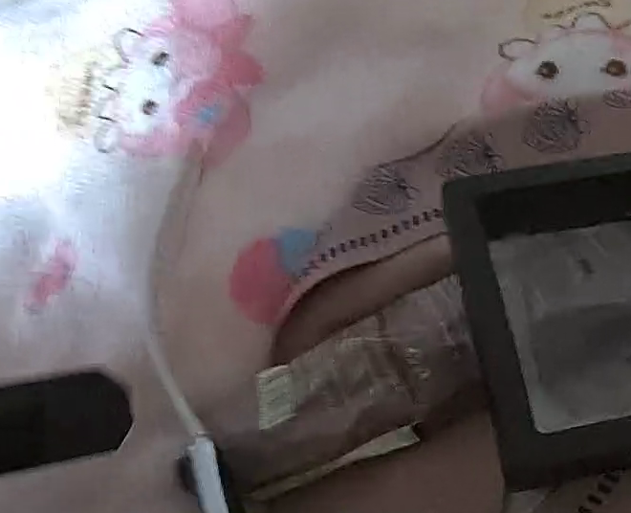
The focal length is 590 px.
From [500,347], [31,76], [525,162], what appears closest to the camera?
[500,347]

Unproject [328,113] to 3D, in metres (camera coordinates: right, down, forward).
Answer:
(0.004, -0.045, 0.179)

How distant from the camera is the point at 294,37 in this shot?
19.6 cm

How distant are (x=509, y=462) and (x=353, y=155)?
10.3 cm

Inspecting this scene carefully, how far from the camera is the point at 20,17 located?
26.6 cm

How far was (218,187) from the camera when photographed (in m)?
0.18

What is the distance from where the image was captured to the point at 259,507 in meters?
0.13

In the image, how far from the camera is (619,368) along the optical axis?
10.9 centimetres

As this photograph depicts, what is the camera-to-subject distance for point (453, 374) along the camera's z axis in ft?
0.41

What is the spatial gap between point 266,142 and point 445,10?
2.90 inches

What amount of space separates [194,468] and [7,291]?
0.12 metres

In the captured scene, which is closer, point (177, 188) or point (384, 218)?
point (384, 218)

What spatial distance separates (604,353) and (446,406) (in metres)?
0.04

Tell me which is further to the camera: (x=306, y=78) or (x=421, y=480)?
(x=306, y=78)

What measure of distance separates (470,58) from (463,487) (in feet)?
0.41

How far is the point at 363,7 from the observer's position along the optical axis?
0.19 meters

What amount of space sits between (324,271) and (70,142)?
0.13 m

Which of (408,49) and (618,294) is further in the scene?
(408,49)

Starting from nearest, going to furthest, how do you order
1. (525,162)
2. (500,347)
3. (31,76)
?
(500,347) < (525,162) < (31,76)

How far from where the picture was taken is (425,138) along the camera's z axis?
0.16 m

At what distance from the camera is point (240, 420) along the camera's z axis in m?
0.14

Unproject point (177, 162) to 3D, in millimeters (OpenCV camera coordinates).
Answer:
(-45, -32, 192)

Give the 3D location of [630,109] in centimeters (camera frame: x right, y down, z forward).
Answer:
(8.0, -4.2, 13.6)
